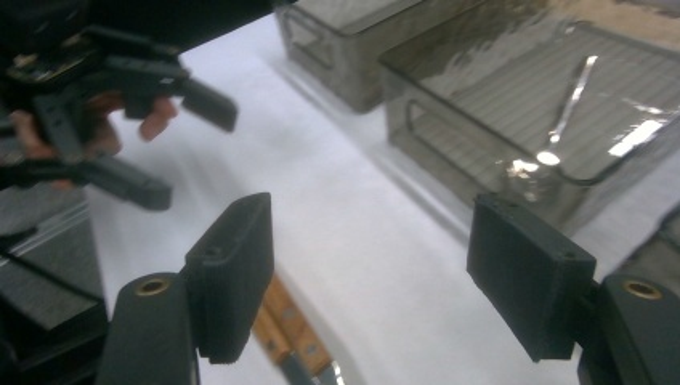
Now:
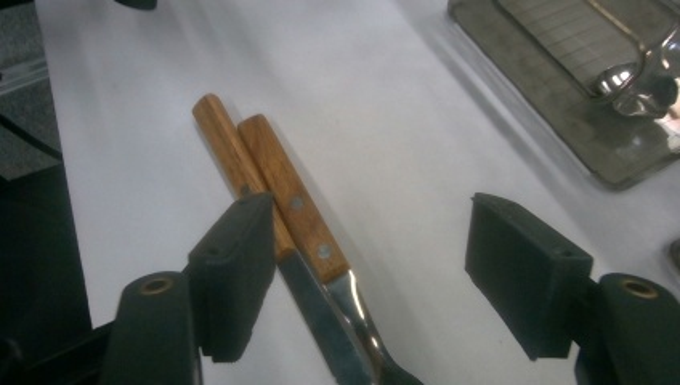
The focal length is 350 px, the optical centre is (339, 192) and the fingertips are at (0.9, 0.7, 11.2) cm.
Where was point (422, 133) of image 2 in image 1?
[381, 238]
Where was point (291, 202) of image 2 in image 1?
[283, 314]
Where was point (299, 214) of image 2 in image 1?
[290, 322]
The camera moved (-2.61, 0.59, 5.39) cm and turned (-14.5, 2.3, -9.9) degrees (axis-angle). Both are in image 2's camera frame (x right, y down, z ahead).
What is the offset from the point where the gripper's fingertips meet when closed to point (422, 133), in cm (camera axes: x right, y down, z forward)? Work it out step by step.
Same point in image 1: (381, 238)
Lens distortion: small
Without the rotation = (381, 238) rotated by (14.5, -2.3, 9.9) degrees = (366, 155)
Parallax in x = 366 - 422 = -56 px
Pixels from centre = 366 - 339 = 27 px
Depth = (focal length * move right - pixels from centre * move ahead) / parallax = (350 * (-2.61) - 27 * 5.39) / (-56) = (-913.5 - 145.53) / (-56) = -1059.03 / (-56) = 18.9 cm
Right of the camera = (x - centre x) * depth / focal length = (422 - 339) * 18.9 / 350 = 4.5 cm
Down from the camera = (y - centre y) * depth / focal length = (133 - 192) * 18.9 / 350 = -3.2 cm
Offset = (right, down, depth) - fingertips = (4.5, -3.2, 18.9) - (0.9, 0.7, 11.2) = (3.6, -3.9, 7.7) cm
Between the fingers? no
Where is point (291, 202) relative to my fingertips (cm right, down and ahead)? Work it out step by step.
Same point in image 1: (283, 314)
Lens distortion: small
Without the rotation = (283, 314) rotated by (14.5, -2.3, 9.9) degrees = (260, 210)
Parallax in x = 260 - 291 = -31 px
Pixels from centre = 260 - 339 = -79 px
Depth = (focal length * move right - pixels from centre * move ahead) / parallax = (350 * (-2.61) - (-79) * 5.39) / (-31) = (-913.5 - (-425.81)) / (-31) = -487.69 / (-31) = 15.7 cm
Right of the camera = (x - centre x) * depth / focal length = (291 - 339) * 15.7 / 350 = -2.2 cm
Down from the camera = (y - centre y) * depth / focal length = (202 - 192) * 15.7 / 350 = 0.4 cm
Offset = (right, down, depth) - fingertips = (-2.2, 0.4, 15.7) - (0.9, 0.7, 11.2) = (-3.1, -0.3, 4.5) cm
Between the fingers? no
